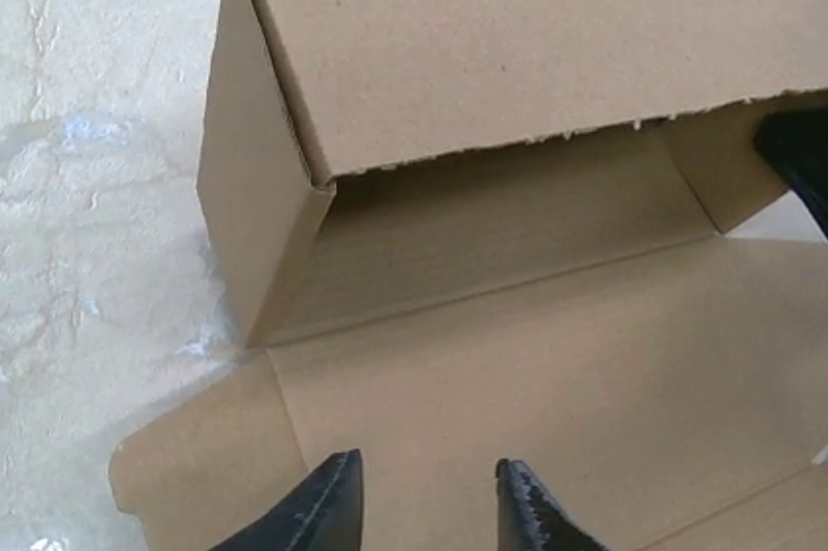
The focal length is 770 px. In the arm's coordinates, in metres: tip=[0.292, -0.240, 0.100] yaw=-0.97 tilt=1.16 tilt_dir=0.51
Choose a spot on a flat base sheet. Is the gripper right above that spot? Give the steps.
Flat base sheet: at (616, 361)
Where the gripper would land: (377, 514)
Error right in the image ≈ 0.079 m
Error up in the image ≈ 0.053 m
Image right, in the arm's axes = (cos(yaw), sin(yaw)) = (cos(-0.97), sin(-0.97)) = (0.565, -0.825)
Image up, in the arm's axes = (-sin(yaw), cos(yaw)) = (0.825, 0.565)
Move = error right × image right + error up × image up = 0.079 × (0.565, -0.825) + 0.053 × (0.825, 0.565) = (0.088, -0.035) m
Goal = tip + move = (0.292, -0.240) + (0.088, -0.035) = (0.380, -0.275) m
Length of the move = √(0.088² + (-0.035)²) = 0.095 m
Lined up (within 0.02 m)? 0.095 ≥ 0.02, so no
